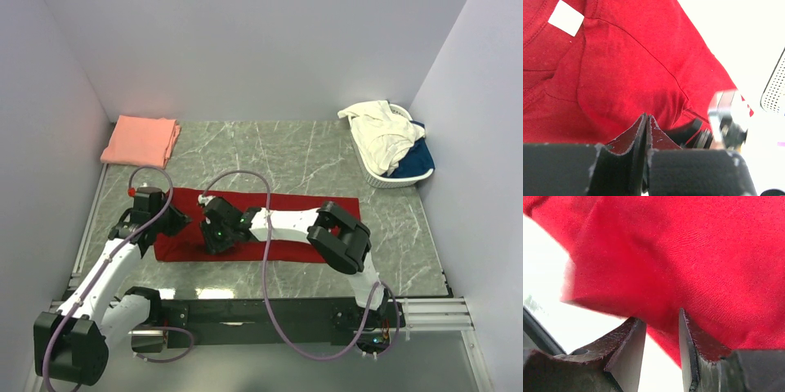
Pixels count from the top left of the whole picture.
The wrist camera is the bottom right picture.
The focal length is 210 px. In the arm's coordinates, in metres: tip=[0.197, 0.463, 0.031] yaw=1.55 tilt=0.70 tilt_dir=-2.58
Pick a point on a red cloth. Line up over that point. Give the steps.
Red cloth: at (734, 240)
Spot straight below the gripper: (661, 313)
Gap right in the image ~ 0.044 m
Gap up in the image ~ 0.052 m
Image right, in the arm's axes = (cos(yaw), sin(yaw)) = (cos(1.55), sin(1.55)) = (0.021, 1.000)
Image up, in the arm's axes = (-sin(yaw), cos(yaw)) = (-1.000, 0.021)
Move = gap right * image right + gap up * image up = 0.044 * (0.021, 1.000) + 0.052 * (-1.000, 0.021) = (-0.051, 0.045) m
Goal = tip + move = (0.197, 0.463) + (-0.051, 0.045) = (0.146, 0.508) m
Distance to move = sqrt((-0.051)**2 + 0.045**2) = 0.068 m
Already lined up (within 0.02 m)? 0.068 >= 0.02, so no
